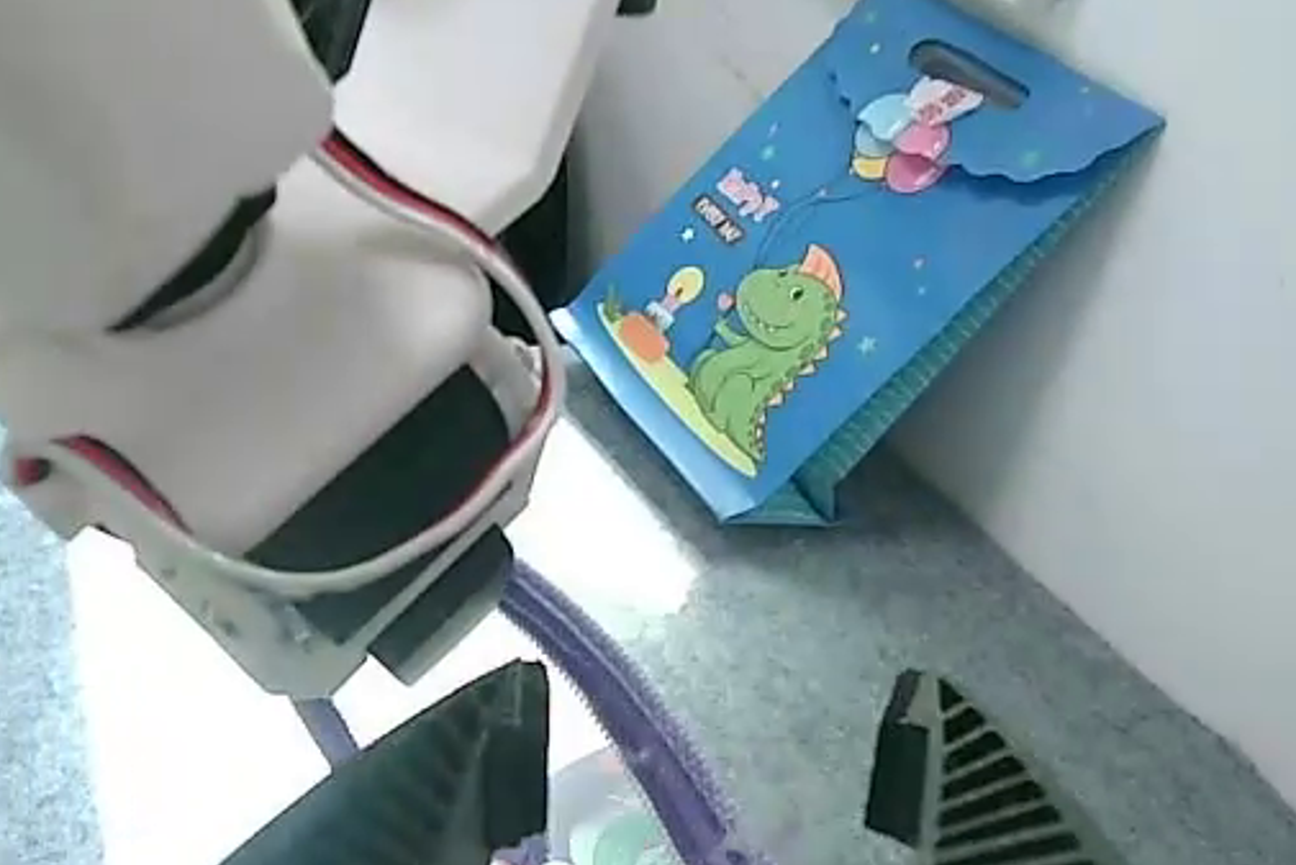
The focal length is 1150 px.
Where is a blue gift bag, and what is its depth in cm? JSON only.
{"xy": [855, 239], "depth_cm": 53.1}
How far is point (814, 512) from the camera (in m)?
0.553
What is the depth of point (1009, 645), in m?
0.526
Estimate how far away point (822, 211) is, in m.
0.545
